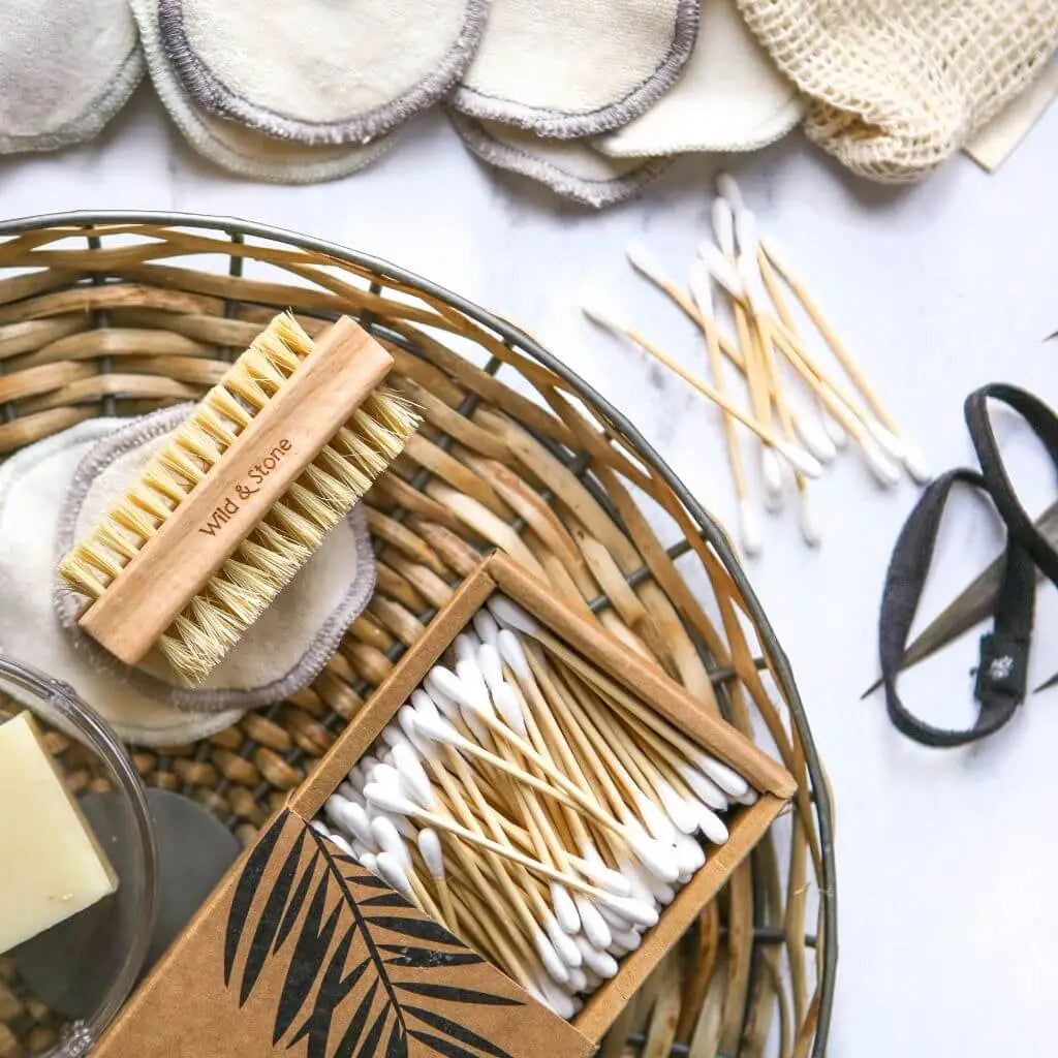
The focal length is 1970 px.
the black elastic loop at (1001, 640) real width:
0.044 metres
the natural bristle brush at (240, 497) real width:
0.042 metres
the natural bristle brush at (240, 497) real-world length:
0.094 metres
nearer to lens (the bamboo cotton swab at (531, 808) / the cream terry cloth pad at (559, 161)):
the bamboo cotton swab
